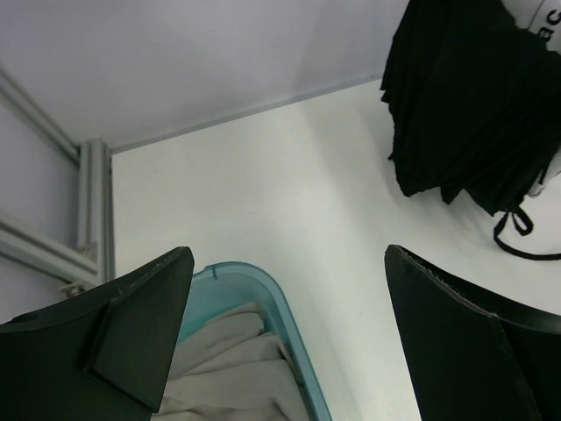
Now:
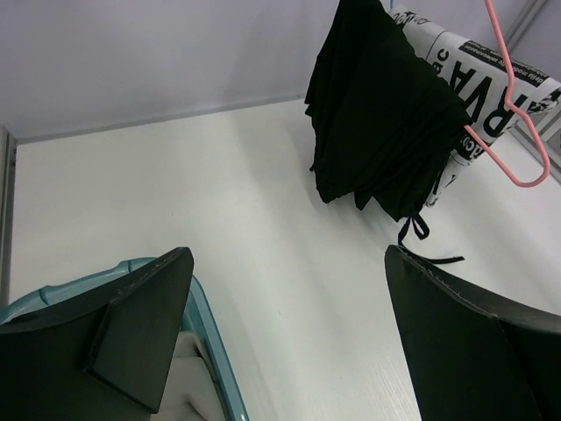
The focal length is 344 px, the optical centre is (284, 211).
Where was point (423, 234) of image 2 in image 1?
[526, 230]
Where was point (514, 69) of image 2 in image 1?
out of view
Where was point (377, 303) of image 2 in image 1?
hidden
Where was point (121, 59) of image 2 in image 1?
[194, 64]
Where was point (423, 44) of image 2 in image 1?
[526, 8]
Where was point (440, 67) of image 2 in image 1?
[550, 32]
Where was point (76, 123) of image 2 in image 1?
[159, 129]
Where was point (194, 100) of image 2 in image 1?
[264, 95]
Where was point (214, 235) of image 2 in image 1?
[291, 233]
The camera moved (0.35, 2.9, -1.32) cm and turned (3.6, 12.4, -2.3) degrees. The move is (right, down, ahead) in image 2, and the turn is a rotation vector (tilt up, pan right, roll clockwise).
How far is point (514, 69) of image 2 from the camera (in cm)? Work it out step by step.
Same point in image 1: out of view, so can't triangulate
Depth by eye ≈ 35.6 cm
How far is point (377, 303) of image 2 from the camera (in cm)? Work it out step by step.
Same point in image 1: hidden, so can't triangulate
Depth by eye ≈ 51.4 cm
